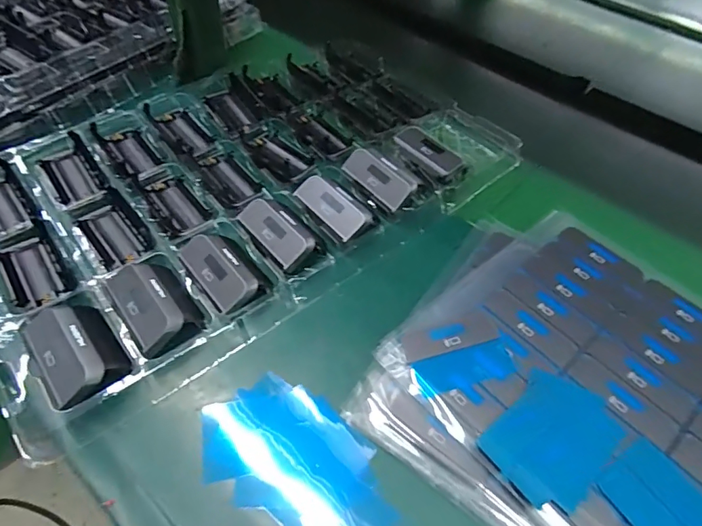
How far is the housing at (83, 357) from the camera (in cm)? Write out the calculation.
Edge pixels: (45, 308), (96, 393)
Real size ≈ 6.9 cm
Size in pixels = √((96 − 45)² + (393 − 308)²) = 99 px
Focal length ≈ 460 px
Depth = focal length × real size / size in pixels = 460 × 6.9 / 99 = 32.1 cm
